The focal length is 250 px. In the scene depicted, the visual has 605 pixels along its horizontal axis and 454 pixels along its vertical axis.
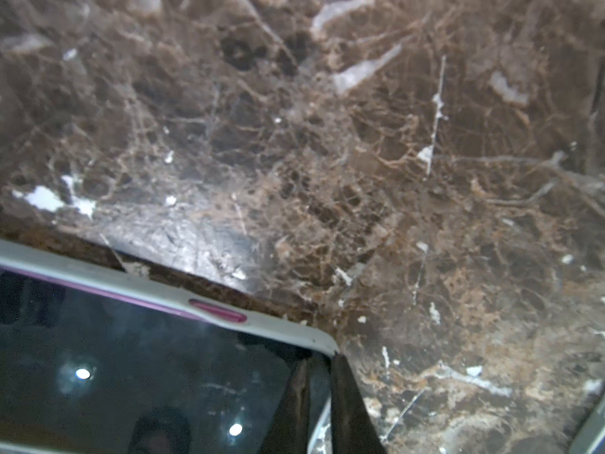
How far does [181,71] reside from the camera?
8.0cm

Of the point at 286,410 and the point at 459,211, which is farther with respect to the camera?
the point at 459,211

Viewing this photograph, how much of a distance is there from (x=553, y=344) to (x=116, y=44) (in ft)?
0.639

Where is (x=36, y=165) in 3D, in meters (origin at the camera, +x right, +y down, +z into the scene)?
(-0.085, -0.019, 0.088)

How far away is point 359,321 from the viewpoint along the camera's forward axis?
102mm

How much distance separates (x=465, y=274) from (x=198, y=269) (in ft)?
0.338

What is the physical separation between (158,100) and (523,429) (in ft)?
0.672

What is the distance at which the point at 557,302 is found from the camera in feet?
0.325

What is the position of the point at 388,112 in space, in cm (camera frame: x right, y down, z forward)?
(2.9, -3.5, 8.1)

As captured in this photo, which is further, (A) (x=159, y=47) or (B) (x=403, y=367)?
(B) (x=403, y=367)

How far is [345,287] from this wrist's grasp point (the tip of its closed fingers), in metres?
0.030

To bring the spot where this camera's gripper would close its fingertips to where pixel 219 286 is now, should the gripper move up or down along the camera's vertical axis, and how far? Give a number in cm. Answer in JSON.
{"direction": "up", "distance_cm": 2.9}

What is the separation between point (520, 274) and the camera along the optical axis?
0.315 feet

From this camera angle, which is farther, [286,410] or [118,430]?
[118,430]

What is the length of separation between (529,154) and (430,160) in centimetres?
3.6

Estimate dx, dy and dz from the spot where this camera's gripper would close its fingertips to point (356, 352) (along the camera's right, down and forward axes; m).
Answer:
(0.017, 0.000, 0.012)

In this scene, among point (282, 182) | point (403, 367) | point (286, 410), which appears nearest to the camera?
point (286, 410)

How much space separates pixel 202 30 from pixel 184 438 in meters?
0.138

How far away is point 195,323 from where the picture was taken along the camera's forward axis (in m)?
0.092

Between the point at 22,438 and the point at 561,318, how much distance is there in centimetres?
22.0

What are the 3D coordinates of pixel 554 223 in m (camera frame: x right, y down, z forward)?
(0.097, -0.001, 0.090)

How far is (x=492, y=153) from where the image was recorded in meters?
0.084

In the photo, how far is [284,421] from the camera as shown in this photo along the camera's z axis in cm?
6.4

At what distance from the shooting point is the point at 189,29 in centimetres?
7.7

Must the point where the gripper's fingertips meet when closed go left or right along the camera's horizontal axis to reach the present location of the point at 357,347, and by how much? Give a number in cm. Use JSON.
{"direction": "right", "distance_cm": 1.8}

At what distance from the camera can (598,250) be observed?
93 mm

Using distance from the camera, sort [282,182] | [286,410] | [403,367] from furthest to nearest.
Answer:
[403,367], [282,182], [286,410]
